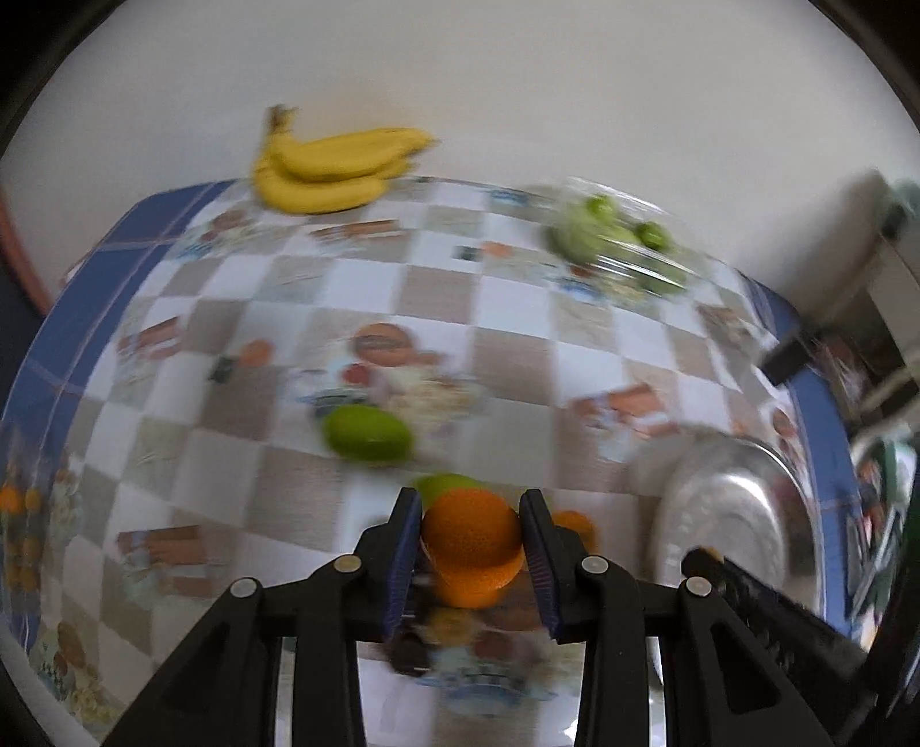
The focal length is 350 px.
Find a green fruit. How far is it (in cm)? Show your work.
Location: (368, 431)
Edge pixels: (321, 426), (414, 442)
Span in pixels = √((414 - 321)² + (442 - 426)²) = 94 px
Physical span ≈ 5.7 cm
Distance = focal length × physical span / span in pixels = 350 × 5.7 / 94 = 21.2 cm
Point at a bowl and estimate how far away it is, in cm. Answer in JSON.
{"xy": [731, 506], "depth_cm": 23.7}
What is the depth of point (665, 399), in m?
0.28
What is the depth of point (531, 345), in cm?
28.1
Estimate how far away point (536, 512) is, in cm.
10.0
